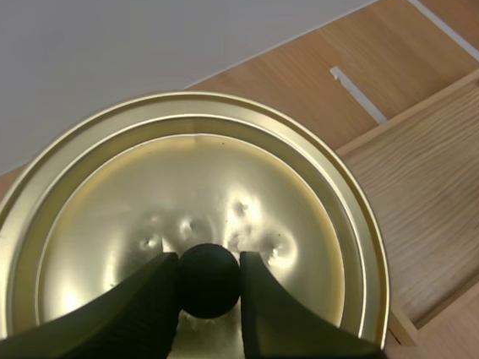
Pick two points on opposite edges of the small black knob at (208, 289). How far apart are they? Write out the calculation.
Real size ≈ 2.7 cm
Endpoints: (208, 243), (208, 318)
Apparent size = 318 - 243 = 75 px
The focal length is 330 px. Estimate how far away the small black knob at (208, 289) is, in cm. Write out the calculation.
Depth = focal length × real size / apparent size = 330 × 2.7 / 75 = 11.9 cm
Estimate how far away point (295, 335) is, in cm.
6.1
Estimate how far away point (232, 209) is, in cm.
14.7
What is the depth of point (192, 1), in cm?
26.3
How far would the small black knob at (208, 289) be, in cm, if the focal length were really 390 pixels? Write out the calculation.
Depth = focal length × real size / apparent size = 390 × 2.7 / 75 = 14.0 cm
